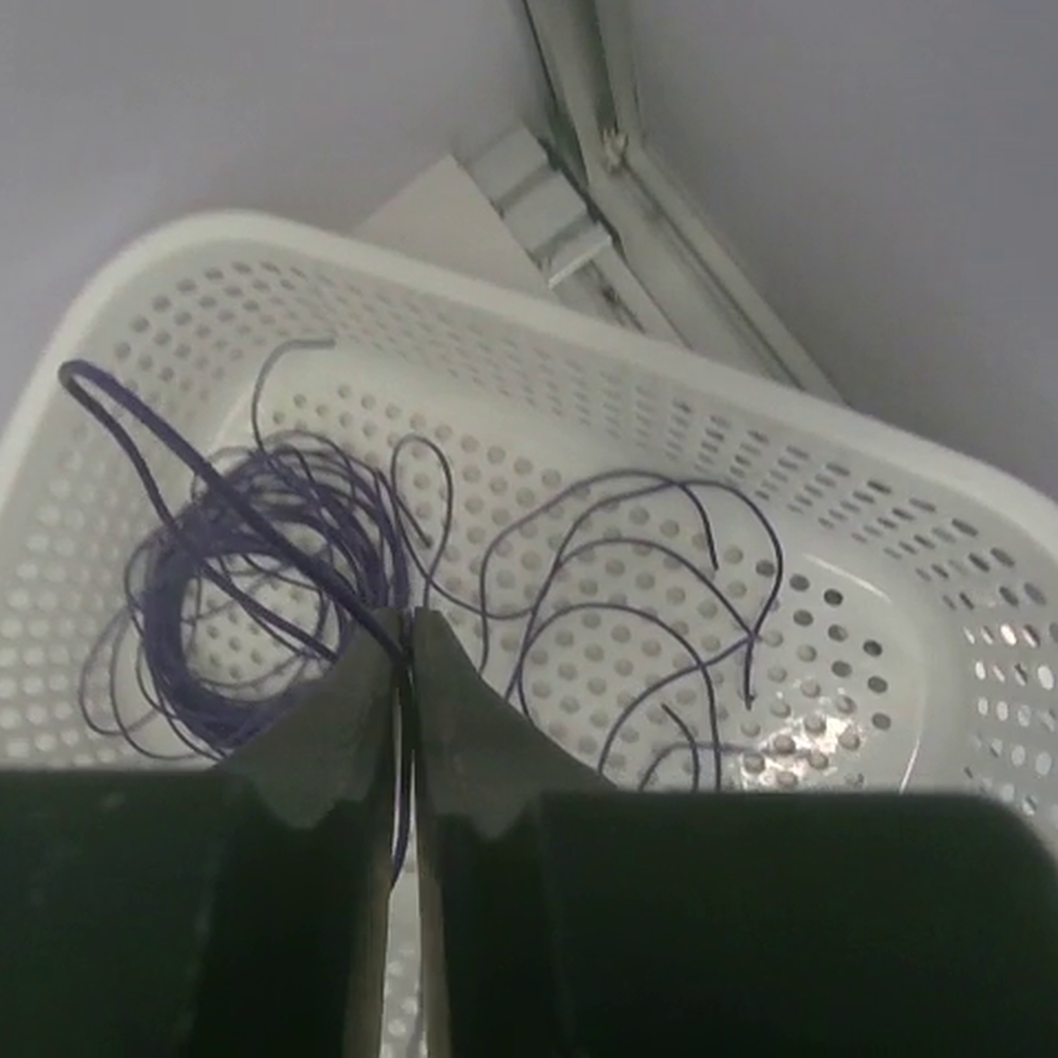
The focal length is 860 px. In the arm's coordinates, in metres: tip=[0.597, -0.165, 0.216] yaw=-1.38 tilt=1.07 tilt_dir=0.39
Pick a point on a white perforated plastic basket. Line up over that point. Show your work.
White perforated plastic basket: at (296, 245)
Where the gripper would land: (582, 647)
Error right in the image ≈ -0.082 m
Error up in the image ≈ 0.138 m
Image right, in the arm's axes = (cos(yaw), sin(yaw)) = (cos(-1.38), sin(-1.38)) = (0.190, -0.982)
Image up, in the arm's axes = (-sin(yaw), cos(yaw)) = (0.982, 0.190)
Move = error right × image right + error up × image up = -0.082 × (0.190, -0.982) + 0.138 × (0.982, 0.190) = (0.120, 0.107) m
Goal = tip + move = (0.597, -0.165) + (0.120, 0.107) = (0.717, -0.058) m
Distance to move = √(0.120² + 0.107²) = 0.161 m
Lined up already (within 0.02 m)? 0.161 ≥ 0.02, so no
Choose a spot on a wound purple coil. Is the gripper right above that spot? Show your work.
Wound purple coil: at (219, 607)
Where the gripper would land: (582, 647)
Error right in the image ≈ -0.157 m
Error up in the image ≈ 0.017 m
Image right, in the arm's axes = (cos(yaw), sin(yaw)) = (cos(-1.38), sin(-1.38)) = (0.190, -0.982)
Image up, in the arm's axes = (-sin(yaw), cos(yaw)) = (0.982, 0.190)
Move = error right × image right + error up × image up = -0.157 × (0.190, -0.982) + 0.017 × (0.982, 0.190) = (-0.013, 0.157) m
Goal = tip + move = (0.597, -0.165) + (-0.013, 0.157) = (0.584, -0.008) m
Distance to move = √((-0.013)² + 0.157²) = 0.158 m
Lined up (within 0.02 m)? 0.158 ≥ 0.02, so no
